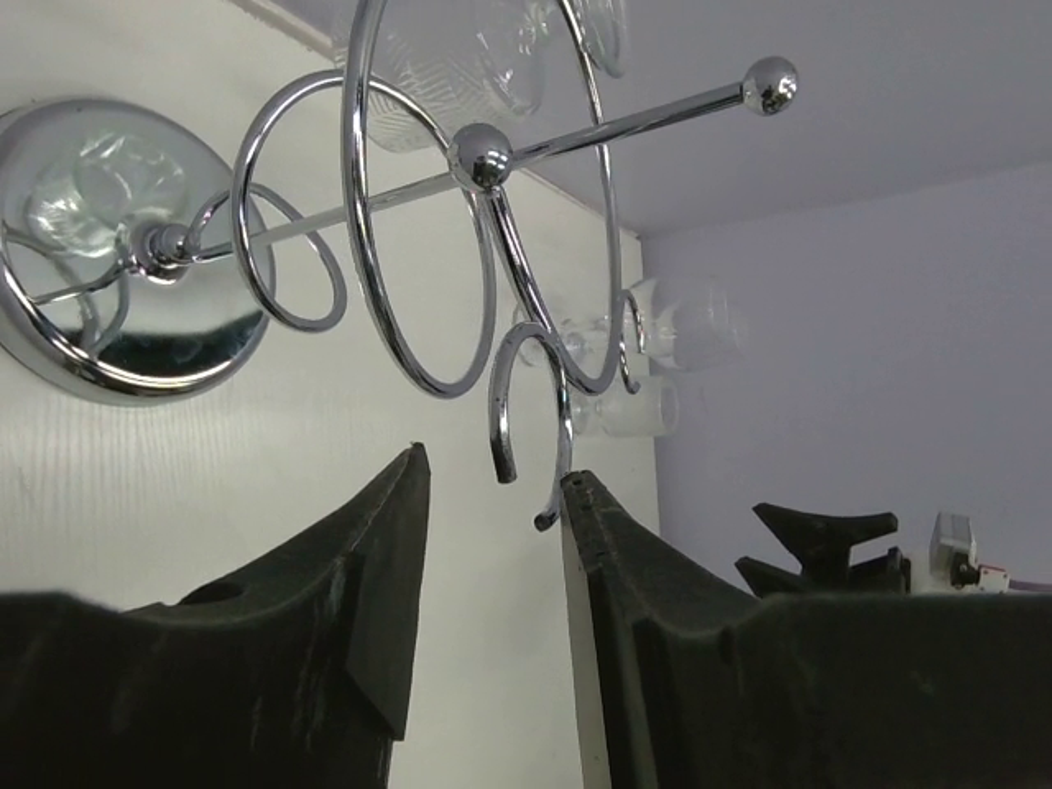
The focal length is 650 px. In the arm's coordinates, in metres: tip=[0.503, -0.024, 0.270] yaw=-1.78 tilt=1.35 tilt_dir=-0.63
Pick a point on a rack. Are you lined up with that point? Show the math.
Rack: at (129, 360)
Spot straight below the gripper: (4, 513)
Offset right in the image ≈ 0.031 m
Offset up in the image ≈ 0.072 m
Image right, in the arm's axes = (cos(yaw), sin(yaw)) = (cos(-1.78), sin(-1.78)) = (-0.208, -0.978)
Image up, in the arm's axes = (-sin(yaw), cos(yaw)) = (0.978, -0.208)
Move = offset right · image right + offset up · image up = 0.031 · (-0.208, -0.978) + 0.072 · (0.978, -0.208) = (0.064, -0.045) m
New position = tip + move = (0.503, -0.024) + (0.064, -0.045) = (0.567, -0.069) m
Length of the move = √(0.064² + (-0.045)²) = 0.078 m
Lined up (within 0.02 m)? 0.078 ≥ 0.02, so no
